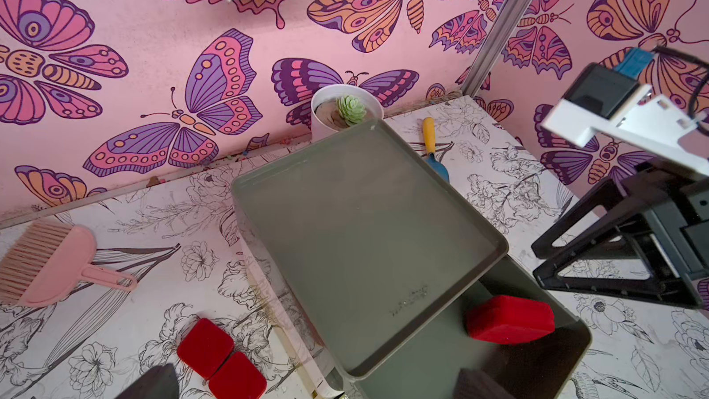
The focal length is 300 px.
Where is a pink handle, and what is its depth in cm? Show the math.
Pixel: (105, 277)
Opposite edges: (80, 271), (136, 285)
Apparent span = sqrt((136 - 80)^2 + (285 - 271)^2) = 58 px
Real span ≈ 8.5 cm
Depth = focal length * real span / apparent span = 300 * 8.5 / 58 = 44.0 cm
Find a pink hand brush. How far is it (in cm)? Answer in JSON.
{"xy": [40, 269], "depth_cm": 42.5}
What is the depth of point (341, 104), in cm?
51.1
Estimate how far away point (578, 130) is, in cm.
19.0
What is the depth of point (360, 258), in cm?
26.1
